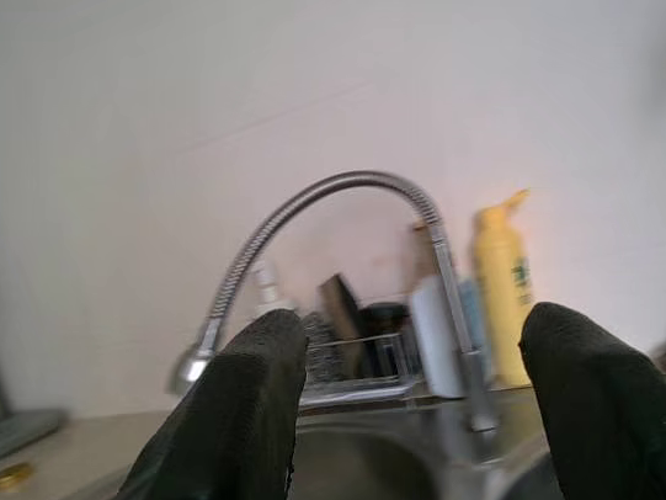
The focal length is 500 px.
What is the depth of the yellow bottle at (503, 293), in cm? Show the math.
Physical size ≈ 17.9 cm
Edge pixels: (500, 206), (508, 384)
Apparent size = sqrt((508 - 500)^2 + (384 - 206)^2) = 178 px
Depth = focal length * physical size / apparent size = 500 * 17.9 / 178 = 50.3 cm
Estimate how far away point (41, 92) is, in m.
0.81
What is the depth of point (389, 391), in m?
0.57
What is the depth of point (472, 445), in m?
0.46
